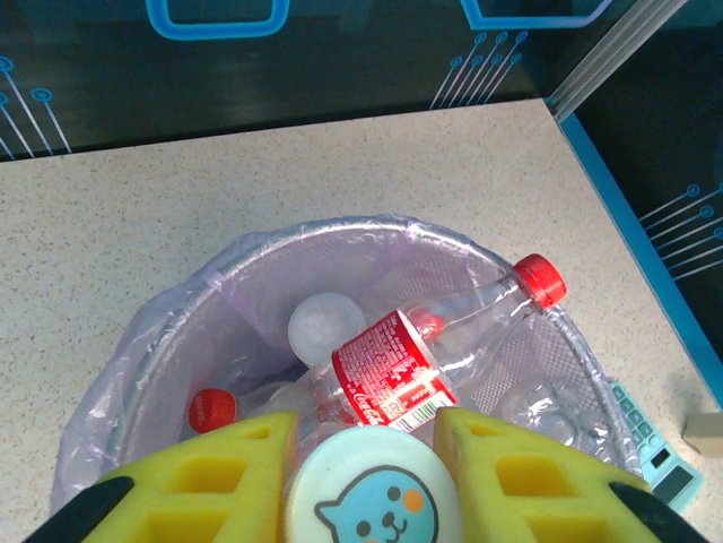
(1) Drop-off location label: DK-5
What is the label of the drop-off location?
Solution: DK-5
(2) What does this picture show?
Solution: Yellow gripper fingers hold a round, pale item with a blue cartoon animal face above a lined bin containing clear plastic bottles, on a speckled surface.
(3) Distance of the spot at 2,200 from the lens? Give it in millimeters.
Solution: 460 mm
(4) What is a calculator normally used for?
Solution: It is normally used for doing arithmetic.
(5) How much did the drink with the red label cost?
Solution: The photo doesn't show its price, so I can't tell.
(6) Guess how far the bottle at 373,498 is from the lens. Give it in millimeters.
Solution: 67 mm
